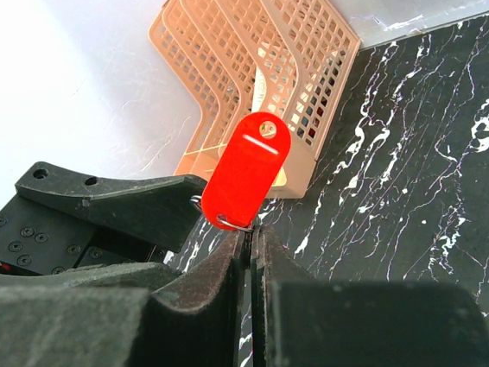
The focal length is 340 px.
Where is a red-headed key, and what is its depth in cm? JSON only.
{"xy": [257, 148], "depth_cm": 14.4}
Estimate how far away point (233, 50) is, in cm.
63.3
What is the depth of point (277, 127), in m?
0.144
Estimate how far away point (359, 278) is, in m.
0.379
